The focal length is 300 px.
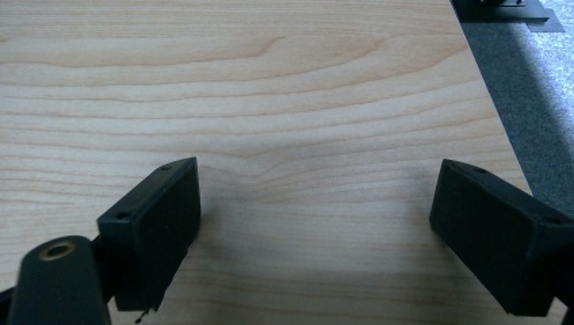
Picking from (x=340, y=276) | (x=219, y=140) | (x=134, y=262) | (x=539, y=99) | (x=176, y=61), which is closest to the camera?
(x=134, y=262)

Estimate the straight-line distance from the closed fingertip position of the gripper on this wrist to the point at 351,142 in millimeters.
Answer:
24

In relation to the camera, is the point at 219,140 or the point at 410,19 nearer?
the point at 219,140

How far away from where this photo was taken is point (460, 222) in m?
0.08

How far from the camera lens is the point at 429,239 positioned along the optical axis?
10.3cm

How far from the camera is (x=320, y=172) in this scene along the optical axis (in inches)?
4.47

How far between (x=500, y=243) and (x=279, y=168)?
72mm

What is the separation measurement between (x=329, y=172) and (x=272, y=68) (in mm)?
59

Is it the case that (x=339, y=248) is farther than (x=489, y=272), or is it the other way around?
(x=339, y=248)

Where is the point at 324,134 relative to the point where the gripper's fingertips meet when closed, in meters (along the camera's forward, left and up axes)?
(0.009, -0.007, 0.018)

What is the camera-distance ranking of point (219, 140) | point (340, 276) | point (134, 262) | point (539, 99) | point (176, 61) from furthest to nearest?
point (539, 99) → point (176, 61) → point (219, 140) → point (340, 276) → point (134, 262)

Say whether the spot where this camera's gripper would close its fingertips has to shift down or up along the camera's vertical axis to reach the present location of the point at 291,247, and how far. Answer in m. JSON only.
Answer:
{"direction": "down", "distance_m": 0.023}

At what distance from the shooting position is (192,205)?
8.5 centimetres

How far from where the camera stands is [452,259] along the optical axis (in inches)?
3.94

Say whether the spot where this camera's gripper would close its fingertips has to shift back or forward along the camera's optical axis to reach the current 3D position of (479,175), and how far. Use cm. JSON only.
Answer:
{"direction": "back", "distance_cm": 3.3}

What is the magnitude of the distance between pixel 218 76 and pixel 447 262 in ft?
0.39

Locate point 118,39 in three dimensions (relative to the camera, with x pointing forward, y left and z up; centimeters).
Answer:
(14.7, 8.5, 6.1)

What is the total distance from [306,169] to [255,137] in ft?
0.08

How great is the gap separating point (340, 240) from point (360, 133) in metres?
0.04

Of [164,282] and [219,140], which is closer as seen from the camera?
[164,282]

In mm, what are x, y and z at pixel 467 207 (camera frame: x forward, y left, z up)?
(78, -48, -12)

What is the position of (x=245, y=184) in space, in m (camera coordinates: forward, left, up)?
(0.111, 0.015, -0.009)

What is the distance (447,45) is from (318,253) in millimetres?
122

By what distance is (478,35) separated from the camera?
103.8 centimetres

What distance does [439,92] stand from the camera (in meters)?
0.13

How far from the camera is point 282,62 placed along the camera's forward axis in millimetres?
139

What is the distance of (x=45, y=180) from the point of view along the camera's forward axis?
112mm
